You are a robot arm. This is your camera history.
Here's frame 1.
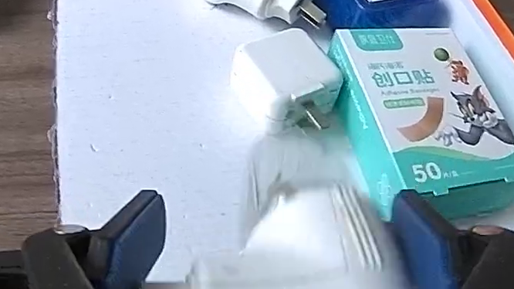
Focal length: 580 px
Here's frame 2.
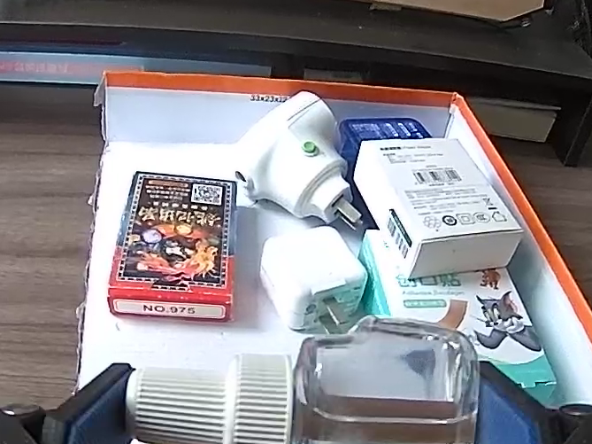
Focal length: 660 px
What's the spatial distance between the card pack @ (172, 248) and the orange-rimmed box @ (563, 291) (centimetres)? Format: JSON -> {"estimate_cm": 18.9}
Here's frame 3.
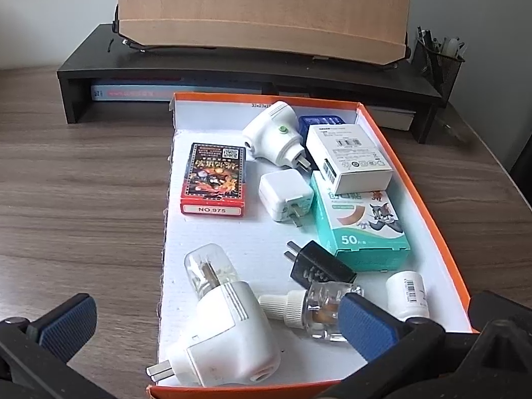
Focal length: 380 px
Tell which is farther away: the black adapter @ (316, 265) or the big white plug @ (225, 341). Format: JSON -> {"estimate": "black adapter"}
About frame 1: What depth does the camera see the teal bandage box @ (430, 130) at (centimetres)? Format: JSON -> {"estimate_cm": 24.8}
